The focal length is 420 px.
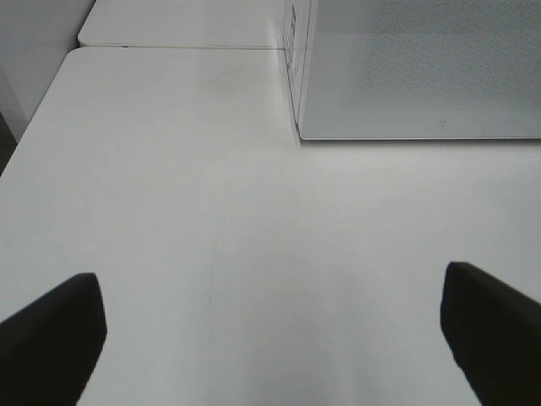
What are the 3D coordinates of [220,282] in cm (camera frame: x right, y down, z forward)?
(-4.7, 9.6, 40.7)

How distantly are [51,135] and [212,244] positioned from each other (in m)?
0.276

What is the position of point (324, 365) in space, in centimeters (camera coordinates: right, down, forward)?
(4.7, 15.4, 35.7)

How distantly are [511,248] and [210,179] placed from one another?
1.119 feet

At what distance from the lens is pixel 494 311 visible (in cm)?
9.6

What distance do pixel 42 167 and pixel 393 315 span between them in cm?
42.8

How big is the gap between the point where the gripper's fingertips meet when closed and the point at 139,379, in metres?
0.279

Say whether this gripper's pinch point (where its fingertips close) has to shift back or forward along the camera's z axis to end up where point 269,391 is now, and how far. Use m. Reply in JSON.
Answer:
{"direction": "forward", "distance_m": 0.221}

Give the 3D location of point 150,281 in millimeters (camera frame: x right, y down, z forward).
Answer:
(-114, 94, 406)

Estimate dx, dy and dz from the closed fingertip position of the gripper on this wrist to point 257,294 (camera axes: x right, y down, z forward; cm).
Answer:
(-1.1, 7.4, 27.9)

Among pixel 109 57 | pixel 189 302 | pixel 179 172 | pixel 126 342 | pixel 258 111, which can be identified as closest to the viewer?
pixel 126 342

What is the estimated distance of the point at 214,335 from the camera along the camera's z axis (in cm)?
37.2

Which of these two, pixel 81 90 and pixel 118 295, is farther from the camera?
pixel 81 90

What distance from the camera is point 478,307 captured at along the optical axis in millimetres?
102

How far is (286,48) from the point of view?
0.672 metres

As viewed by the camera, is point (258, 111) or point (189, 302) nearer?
point (189, 302)

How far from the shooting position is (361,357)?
0.364 m

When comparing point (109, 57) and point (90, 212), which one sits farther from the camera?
point (109, 57)

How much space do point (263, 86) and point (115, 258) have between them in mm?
342

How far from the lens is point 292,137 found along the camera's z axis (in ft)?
1.837

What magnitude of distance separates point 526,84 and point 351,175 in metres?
0.226

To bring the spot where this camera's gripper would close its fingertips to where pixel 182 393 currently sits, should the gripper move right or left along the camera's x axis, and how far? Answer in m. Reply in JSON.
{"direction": "left", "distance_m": 0.070}

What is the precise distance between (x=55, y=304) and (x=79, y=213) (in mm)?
396

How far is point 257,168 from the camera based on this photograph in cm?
51.7

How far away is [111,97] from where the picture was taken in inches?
23.73

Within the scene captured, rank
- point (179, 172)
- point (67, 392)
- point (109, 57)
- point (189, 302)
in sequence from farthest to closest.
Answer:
1. point (109, 57)
2. point (179, 172)
3. point (189, 302)
4. point (67, 392)

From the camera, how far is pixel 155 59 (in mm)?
676
